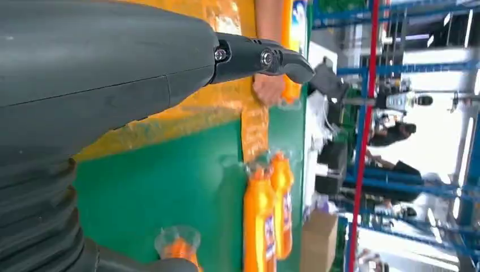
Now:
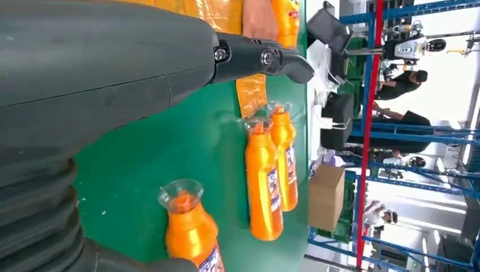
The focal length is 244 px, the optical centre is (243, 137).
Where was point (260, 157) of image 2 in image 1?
[258, 203]
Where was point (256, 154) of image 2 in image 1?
[255, 200]
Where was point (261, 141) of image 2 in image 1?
[261, 186]
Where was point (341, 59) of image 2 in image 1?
[337, 109]
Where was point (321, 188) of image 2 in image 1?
[314, 235]
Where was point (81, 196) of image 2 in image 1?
hidden
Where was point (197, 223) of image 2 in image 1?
out of view
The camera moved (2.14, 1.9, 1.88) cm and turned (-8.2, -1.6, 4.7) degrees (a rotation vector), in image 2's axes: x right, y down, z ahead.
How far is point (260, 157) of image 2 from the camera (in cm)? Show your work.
In image 1: (258, 203)
Lens distortion: small
Without the rotation = (258, 203) rotated by (8.2, 1.6, -4.7) degrees = (268, 165)
Disparity in x = 268 - 260 = 8 px, too small to triangulate
Depth: about 52.9 cm
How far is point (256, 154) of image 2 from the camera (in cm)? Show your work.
In image 1: (255, 200)
Lens distortion: small
Without the rotation = (255, 200) rotated by (8.2, 1.6, -4.7) degrees = (265, 163)
Disparity in x = 265 - 256 = 9 px, too small to triangulate
Depth: about 52.9 cm
